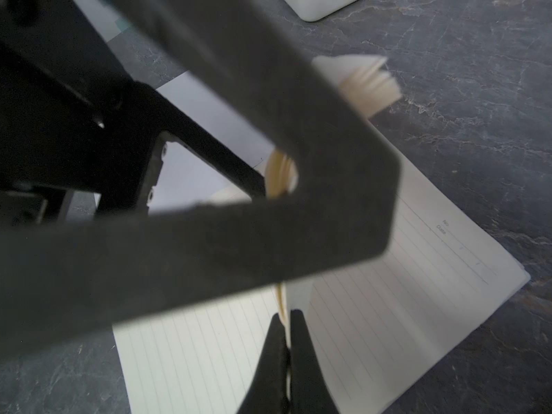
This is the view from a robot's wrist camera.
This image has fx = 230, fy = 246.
Would the tool's pointing direction hit within 4 cm of the notebook at [391, 311]? -> no
Distance of the notebook at [391, 311] from the lens? -> 15.7 cm
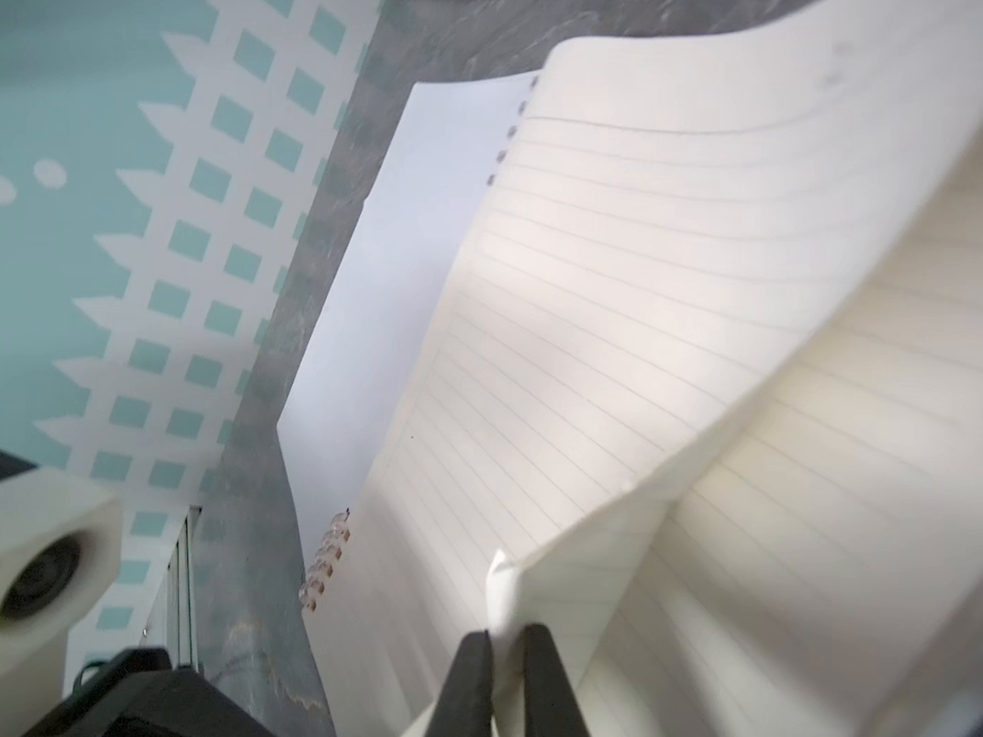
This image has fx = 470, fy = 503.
Would the tool's pointing direction hit within 4 cm of the lined page at [935, 422]? -> no
Distance of the notebook at [945, 343] from the lens? -> 8.3 cm
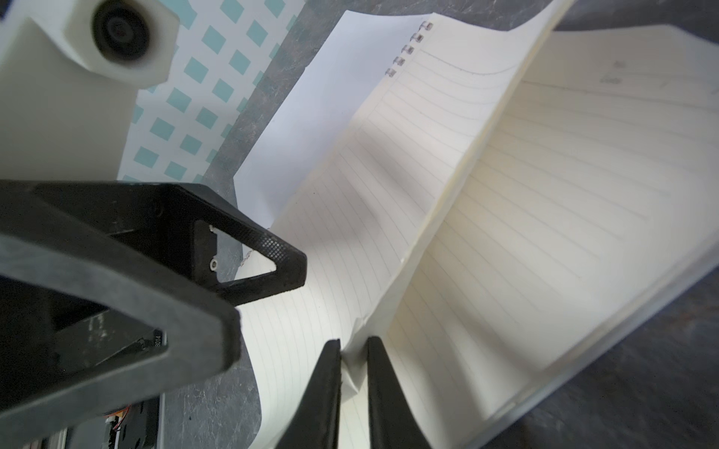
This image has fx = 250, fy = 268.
Distance of the lined page at [585, 208] from the lens? -> 9.8 cm
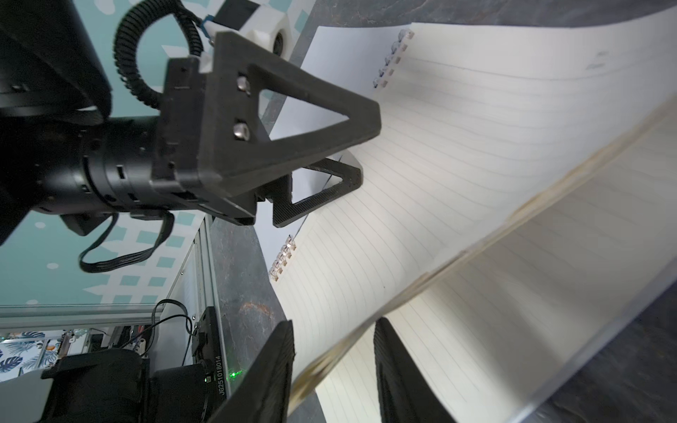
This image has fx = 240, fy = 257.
Distance of the notebook at [511, 109] from the lens? -> 12.8 cm
